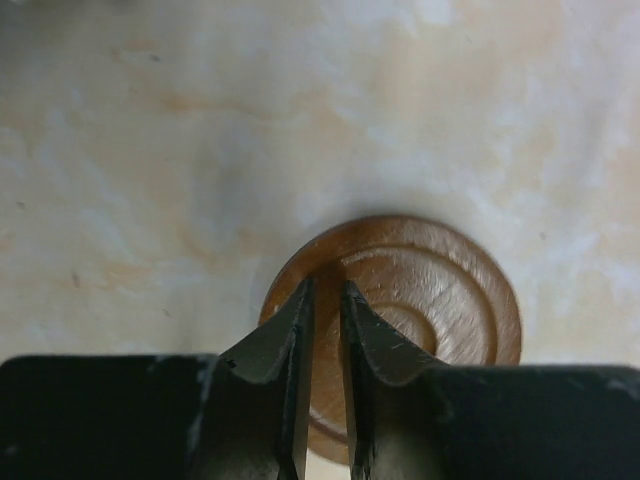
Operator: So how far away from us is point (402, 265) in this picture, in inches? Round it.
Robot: about 6 inches
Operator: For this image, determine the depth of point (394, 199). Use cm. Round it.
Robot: about 16 centimeters
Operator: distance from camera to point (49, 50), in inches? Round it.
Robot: about 6 inches
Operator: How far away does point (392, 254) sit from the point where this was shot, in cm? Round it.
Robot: about 16 centimeters
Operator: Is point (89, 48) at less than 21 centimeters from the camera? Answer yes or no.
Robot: yes
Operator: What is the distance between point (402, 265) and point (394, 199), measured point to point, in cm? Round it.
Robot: about 3 centimeters
